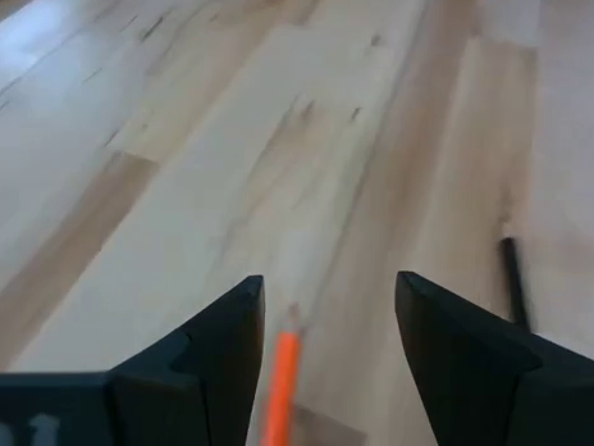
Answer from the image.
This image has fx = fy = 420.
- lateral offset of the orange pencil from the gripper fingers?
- Left: 1.1 cm
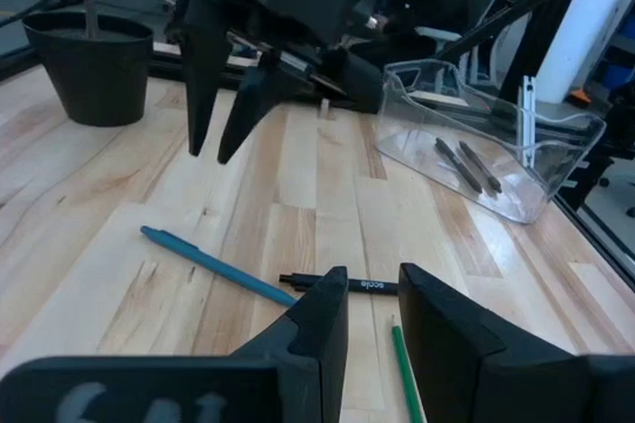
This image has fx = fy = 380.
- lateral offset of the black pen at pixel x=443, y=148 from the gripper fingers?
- Right: 12.0 cm
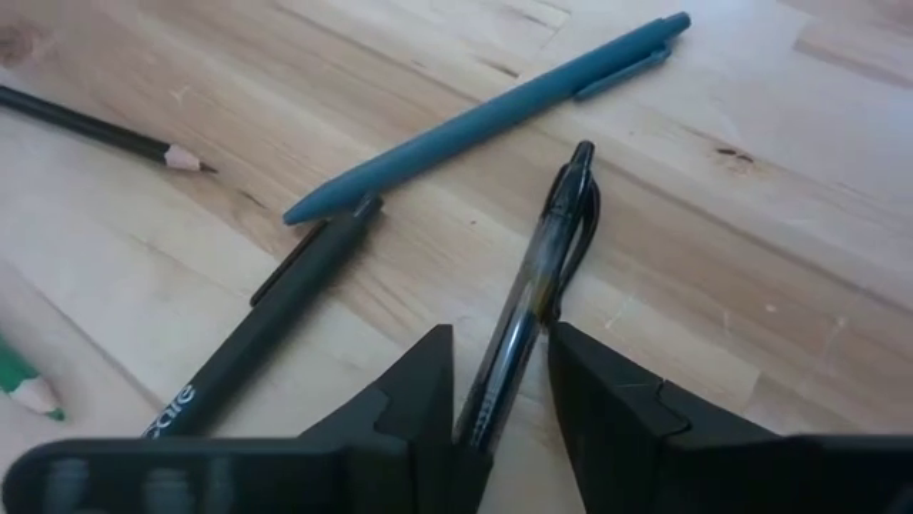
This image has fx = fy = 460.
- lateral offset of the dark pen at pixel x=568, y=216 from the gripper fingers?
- Right: 1.9 cm
